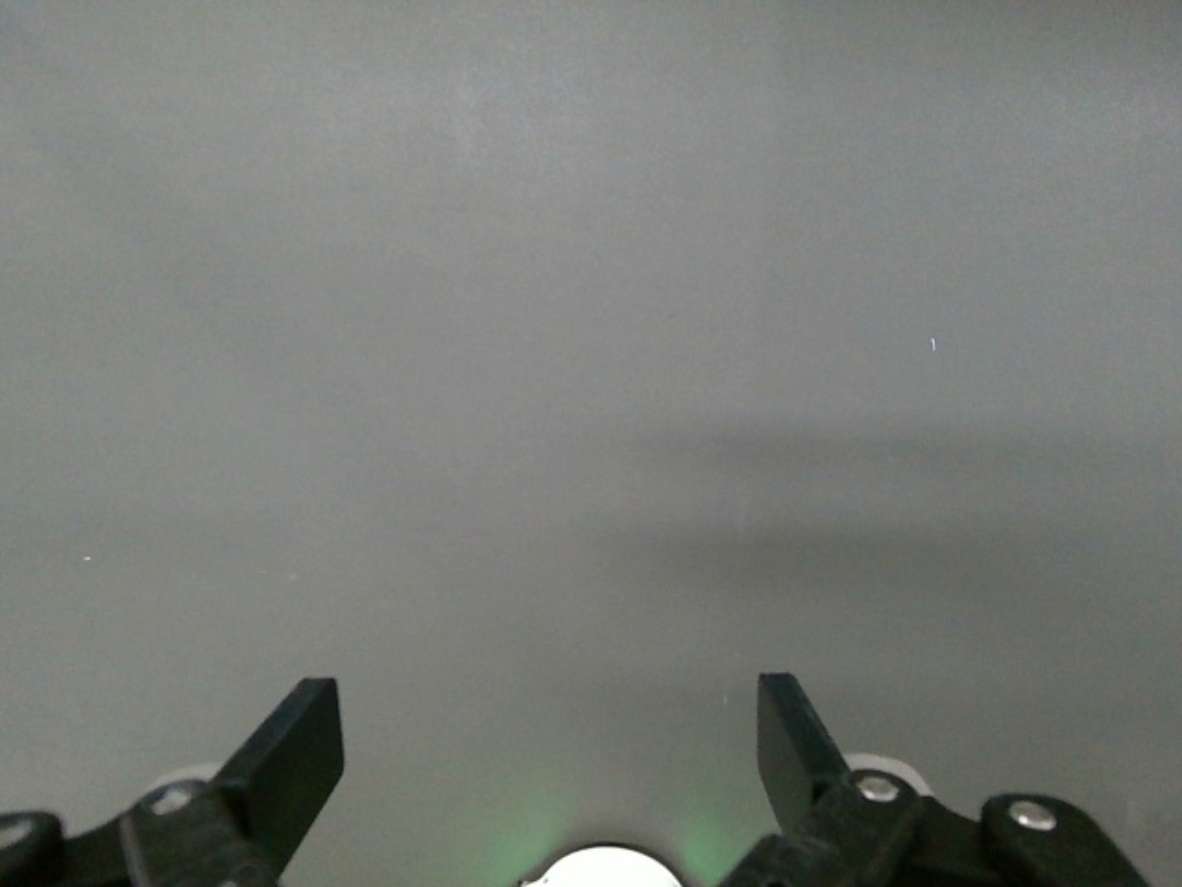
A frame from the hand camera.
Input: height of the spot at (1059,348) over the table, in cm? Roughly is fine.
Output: 0 centimetres.
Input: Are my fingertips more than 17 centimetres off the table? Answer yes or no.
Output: Yes.
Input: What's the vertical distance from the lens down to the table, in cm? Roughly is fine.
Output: 54 centimetres.
